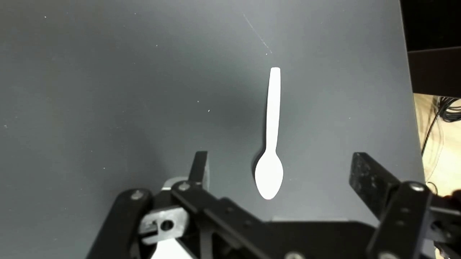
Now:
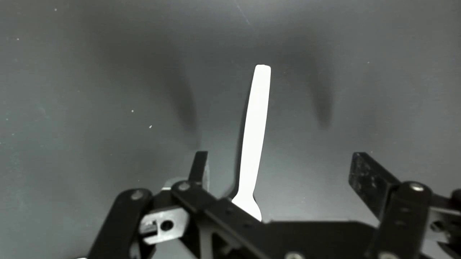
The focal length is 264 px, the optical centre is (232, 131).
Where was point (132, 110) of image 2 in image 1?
[198, 101]
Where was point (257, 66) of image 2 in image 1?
[271, 69]
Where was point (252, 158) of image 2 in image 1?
[273, 126]
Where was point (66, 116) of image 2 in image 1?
[157, 108]
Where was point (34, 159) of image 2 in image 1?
[136, 137]
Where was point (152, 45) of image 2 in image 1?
[209, 61]
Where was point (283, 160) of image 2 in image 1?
[293, 127]
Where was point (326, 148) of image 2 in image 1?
[320, 116]
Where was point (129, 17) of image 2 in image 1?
[197, 46]
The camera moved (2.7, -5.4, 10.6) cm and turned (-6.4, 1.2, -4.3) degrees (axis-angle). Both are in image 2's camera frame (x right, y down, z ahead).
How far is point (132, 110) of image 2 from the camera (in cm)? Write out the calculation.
Same point in image 1: (198, 101)
Lens distortion: small
With the camera's turn undone = (198, 101) rotated by (6.4, -1.2, 4.3) degrees = (195, 68)
Shift in x = 195 - 132 = 63 px
Pixels from centre = 195 - 232 = -37 px
Depth = (focal length * move right - pixels from centre * move ahead) / shift = (264 * 2.7 - (-37) * 10.6) / 63 = (712.8 - (-392.2)) / 63 = 1105 / 63 = 17.5 cm
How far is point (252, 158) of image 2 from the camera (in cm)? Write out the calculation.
Same point in image 1: (273, 126)
Lens distortion: small
With the camera's turn undone = (273, 126) rotated by (6.4, -1.2, 4.3) degrees = (269, 99)
Shift in y = 99 - 158 = -59 px
Pixels from centre = 99 - 131 = -32 px
Depth = (focal length * move down - pixels from centre * move ahead) / shift = (264 * (-5.4) - (-32) * 10.6) / (-59) = (-1425.6 - (-339.2)) / (-59) = -1086.4 / (-59) = 18.4 cm
